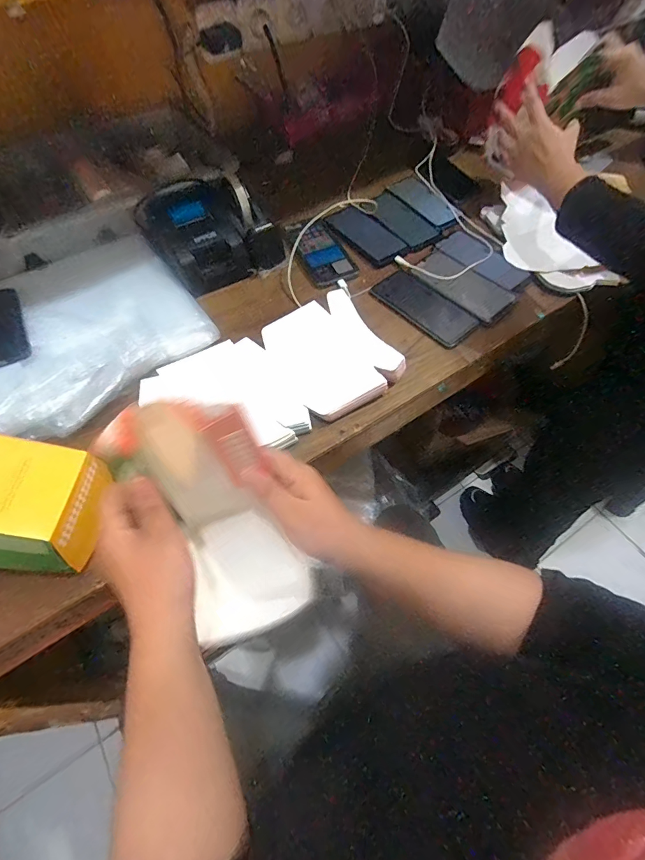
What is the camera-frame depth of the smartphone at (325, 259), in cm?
70.0
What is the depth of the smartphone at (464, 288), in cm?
67.2
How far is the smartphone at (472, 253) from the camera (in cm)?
69.4
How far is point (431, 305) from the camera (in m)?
0.64
